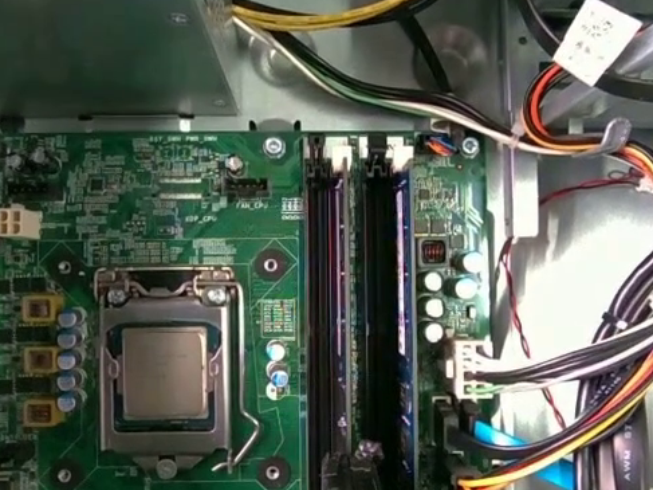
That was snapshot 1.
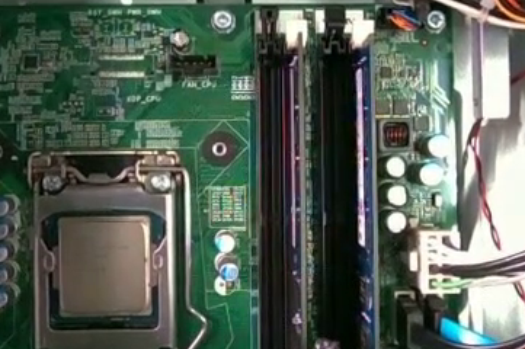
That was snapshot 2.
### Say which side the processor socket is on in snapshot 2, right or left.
Left

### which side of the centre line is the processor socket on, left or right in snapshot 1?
Left

